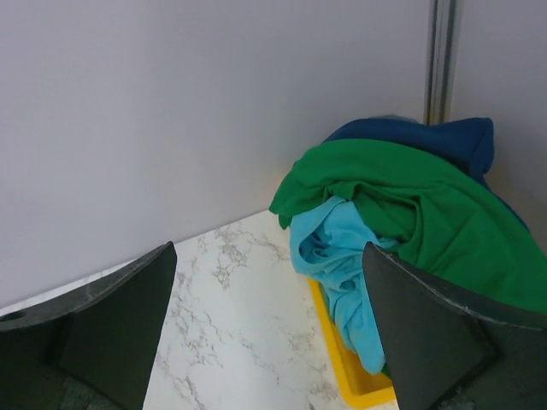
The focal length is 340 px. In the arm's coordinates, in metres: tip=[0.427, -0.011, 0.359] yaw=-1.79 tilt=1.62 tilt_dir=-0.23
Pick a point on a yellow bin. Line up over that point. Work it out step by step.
Yellow bin: pixel (363, 390)
Spot straight below the gripper: below the image
Gap right in the image ≈ 0.018 m
Gap up in the image ≈ 0.014 m
Image right, in the arm's axes = (cos(yaw), sin(yaw)) = (cos(-1.79), sin(-1.79)) = (-0.217, -0.976)
Image up, in the arm's axes = (-sin(yaw), cos(yaw)) = (0.976, -0.217)
Move = gap right · image right + gap up · image up = 0.018 · (-0.217, -0.976) + 0.014 · (0.976, -0.217) = (0.010, -0.021) m
Goal = tip + move = (0.427, -0.011) + (0.010, -0.021) = (0.437, -0.032) m
Length of the move = √(0.010² + (-0.021)²) = 0.023 m
Lined up to begin with (within 0.02 m)? 0.023 ≥ 0.02, so no
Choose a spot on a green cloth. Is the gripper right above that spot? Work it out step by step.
Green cloth: pixel (456, 232)
Spot straight below the gripper: below the image
Gap right in the image ≈ 0.134 m
Gap up in the image ≈ 0.110 m
Image right, in the arm's axes = (cos(yaw), sin(yaw)) = (cos(-1.79), sin(-1.79)) = (-0.217, -0.976)
Image up, in the arm's axes = (-sin(yaw), cos(yaw)) = (0.976, -0.217)
Move = gap right · image right + gap up · image up = 0.134 · (-0.217, -0.976) + 0.110 · (0.976, -0.217) = (0.078, -0.155) m
Goal = tip + move = (0.427, -0.011) + (0.078, -0.155) = (0.505, -0.166) m
Length of the move = √(0.078² + (-0.155)²) = 0.174 m
Lined up (within 0.02 m)? 0.174 ≥ 0.02, so no
